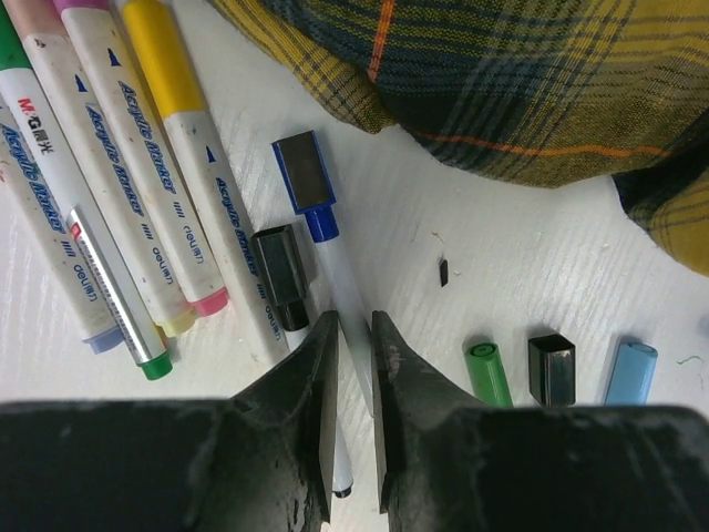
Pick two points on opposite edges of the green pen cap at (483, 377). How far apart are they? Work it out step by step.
Physical size ≈ 1.2 cm
Endpoints: (470, 381), (504, 373)
Apparent size = √((504 - 470)² + (381 - 373)²) = 35 px
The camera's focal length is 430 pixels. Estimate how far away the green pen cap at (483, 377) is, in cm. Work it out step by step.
Distance = focal length × physical size / apparent size = 430 × 1.2 / 35 = 14.7 cm
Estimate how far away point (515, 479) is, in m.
0.031
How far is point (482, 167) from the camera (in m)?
0.118
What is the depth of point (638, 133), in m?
0.107
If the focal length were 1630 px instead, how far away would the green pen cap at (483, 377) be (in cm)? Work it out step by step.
Distance = focal length × physical size / apparent size = 1630 × 1.2 / 35 = 55.9 cm
